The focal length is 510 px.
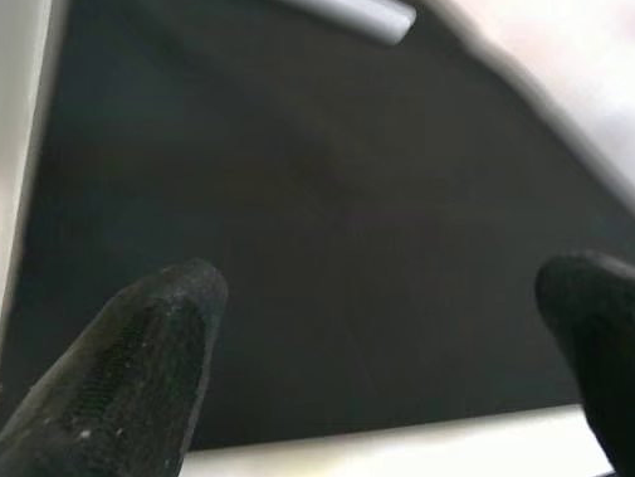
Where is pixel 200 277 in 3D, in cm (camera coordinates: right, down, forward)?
(-2.1, 0.7, 9.4)

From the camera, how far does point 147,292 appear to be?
8.2 cm

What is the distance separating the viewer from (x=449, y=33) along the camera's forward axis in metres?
0.721

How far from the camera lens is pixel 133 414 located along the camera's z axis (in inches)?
2.57

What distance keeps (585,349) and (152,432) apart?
66 millimetres

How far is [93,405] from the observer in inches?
2.48

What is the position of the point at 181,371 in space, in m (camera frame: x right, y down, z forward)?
(-0.020, 0.020, 0.079)

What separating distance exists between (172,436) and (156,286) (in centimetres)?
2.3

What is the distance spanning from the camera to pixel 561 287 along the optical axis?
0.090 meters

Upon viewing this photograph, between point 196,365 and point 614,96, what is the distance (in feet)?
2.374

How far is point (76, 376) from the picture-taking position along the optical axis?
0.219ft

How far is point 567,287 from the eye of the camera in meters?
0.088

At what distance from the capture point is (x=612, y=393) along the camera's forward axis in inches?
2.91

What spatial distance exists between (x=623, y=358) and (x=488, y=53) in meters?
0.755

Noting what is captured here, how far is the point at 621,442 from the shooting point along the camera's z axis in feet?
0.235

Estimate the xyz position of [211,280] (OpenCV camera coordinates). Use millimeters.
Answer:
(-19, 8, 97)

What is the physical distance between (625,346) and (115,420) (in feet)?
0.224
